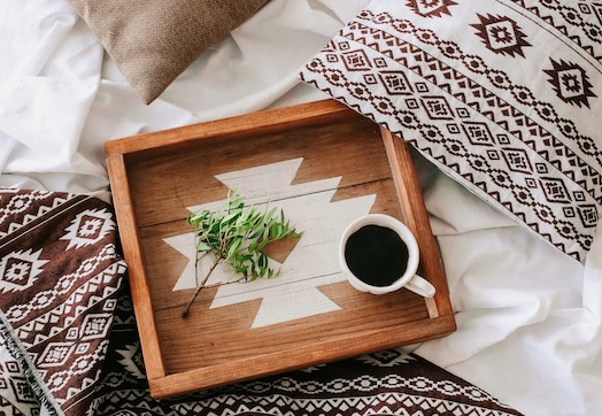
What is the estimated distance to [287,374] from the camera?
1.00 meters

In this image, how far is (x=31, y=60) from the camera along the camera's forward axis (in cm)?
106

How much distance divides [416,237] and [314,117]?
21 cm

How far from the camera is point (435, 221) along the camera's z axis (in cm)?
104

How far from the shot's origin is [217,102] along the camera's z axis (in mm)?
1075

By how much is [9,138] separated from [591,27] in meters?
0.80

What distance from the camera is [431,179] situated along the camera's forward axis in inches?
41.8

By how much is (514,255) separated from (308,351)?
0.32 meters

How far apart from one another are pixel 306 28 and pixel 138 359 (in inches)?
20.8

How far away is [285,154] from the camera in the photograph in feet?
3.37

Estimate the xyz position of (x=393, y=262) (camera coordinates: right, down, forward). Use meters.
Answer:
(0.12, 0.07, 0.94)

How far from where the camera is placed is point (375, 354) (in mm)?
1008

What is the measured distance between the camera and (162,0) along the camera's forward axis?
0.98 meters

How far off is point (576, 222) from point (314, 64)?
15.7 inches

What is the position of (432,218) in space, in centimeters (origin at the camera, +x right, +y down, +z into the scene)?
(19, 2, 105)

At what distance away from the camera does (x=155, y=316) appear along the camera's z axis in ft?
3.15

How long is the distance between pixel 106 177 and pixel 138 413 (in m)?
0.33

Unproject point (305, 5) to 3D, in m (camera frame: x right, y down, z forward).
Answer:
(0.01, -0.30, 1.08)
